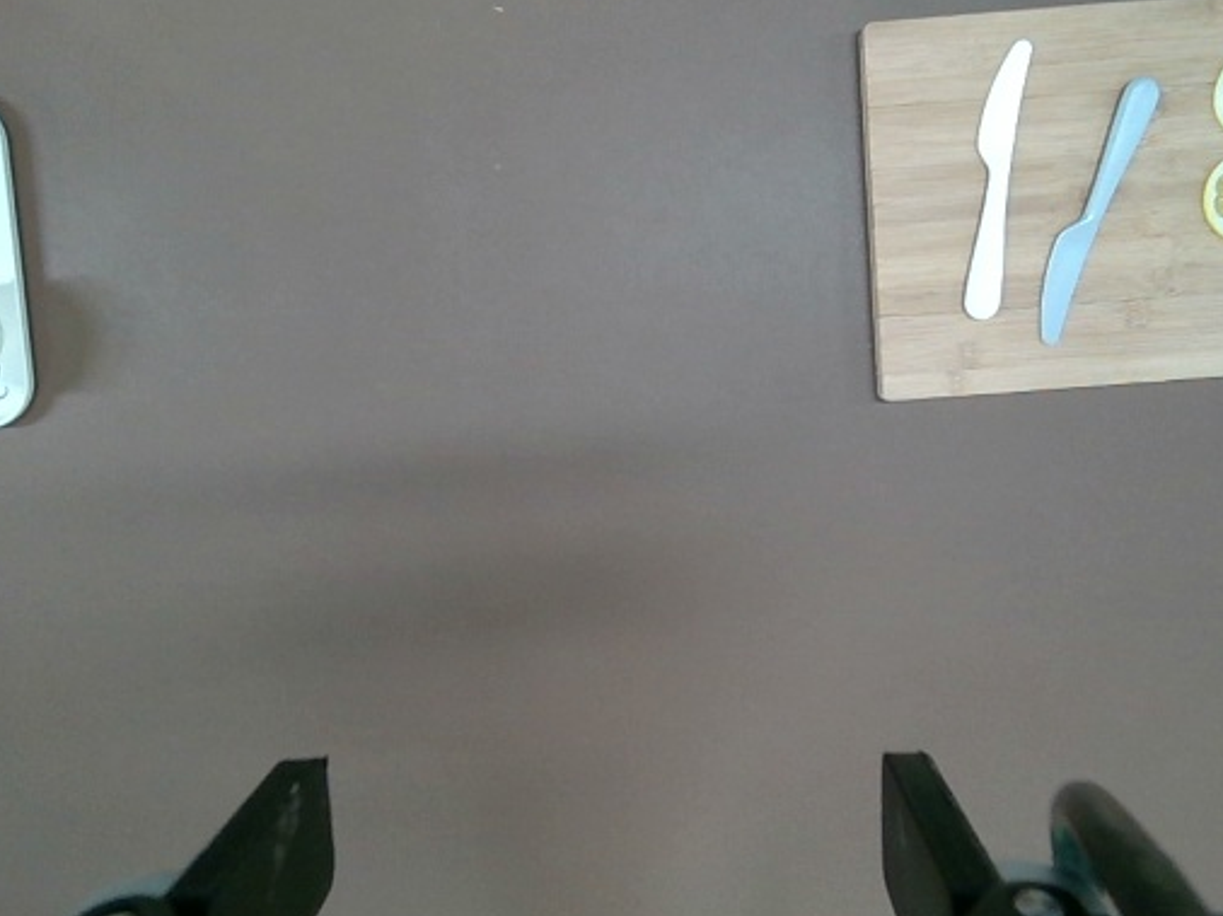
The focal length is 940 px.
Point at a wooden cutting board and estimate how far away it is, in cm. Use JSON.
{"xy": [1175, 303], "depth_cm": 60.2}
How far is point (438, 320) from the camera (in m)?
0.621
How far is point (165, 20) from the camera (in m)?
0.598
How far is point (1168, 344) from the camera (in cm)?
60.6
